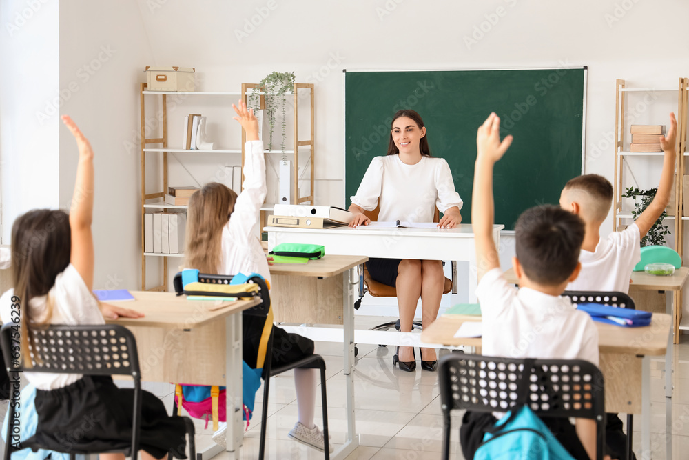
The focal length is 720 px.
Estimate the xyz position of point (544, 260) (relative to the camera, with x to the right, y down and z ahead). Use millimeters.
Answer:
(446, 68, 1597)

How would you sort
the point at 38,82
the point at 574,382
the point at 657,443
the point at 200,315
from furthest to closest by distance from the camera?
the point at 38,82 → the point at 657,443 → the point at 200,315 → the point at 574,382

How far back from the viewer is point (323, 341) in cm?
451

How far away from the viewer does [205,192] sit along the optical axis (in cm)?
258

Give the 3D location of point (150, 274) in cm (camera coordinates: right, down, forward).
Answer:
(-159, 36, 588)

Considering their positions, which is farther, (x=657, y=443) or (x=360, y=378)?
(x=360, y=378)

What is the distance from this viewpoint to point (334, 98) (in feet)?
18.2

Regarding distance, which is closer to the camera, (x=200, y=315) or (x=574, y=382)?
(x=574, y=382)

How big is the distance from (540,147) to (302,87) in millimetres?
1847

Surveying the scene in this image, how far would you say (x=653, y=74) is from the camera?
4906mm

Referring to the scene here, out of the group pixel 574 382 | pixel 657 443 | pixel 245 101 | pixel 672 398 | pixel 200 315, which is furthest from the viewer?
pixel 245 101

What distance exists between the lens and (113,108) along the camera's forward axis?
17.2 ft

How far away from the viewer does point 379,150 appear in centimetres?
550

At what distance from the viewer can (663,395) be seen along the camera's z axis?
3.67m

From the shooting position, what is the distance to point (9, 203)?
4.66 meters

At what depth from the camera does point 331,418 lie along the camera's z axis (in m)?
3.40

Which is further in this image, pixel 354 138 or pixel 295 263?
pixel 354 138

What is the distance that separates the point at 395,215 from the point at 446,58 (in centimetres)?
151

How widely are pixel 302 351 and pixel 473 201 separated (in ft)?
3.84

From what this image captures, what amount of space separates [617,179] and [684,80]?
2.69ft

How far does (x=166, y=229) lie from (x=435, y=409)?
293cm

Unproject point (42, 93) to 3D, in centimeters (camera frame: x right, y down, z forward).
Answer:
(-195, -88, 461)

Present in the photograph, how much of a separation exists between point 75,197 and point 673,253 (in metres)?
2.47
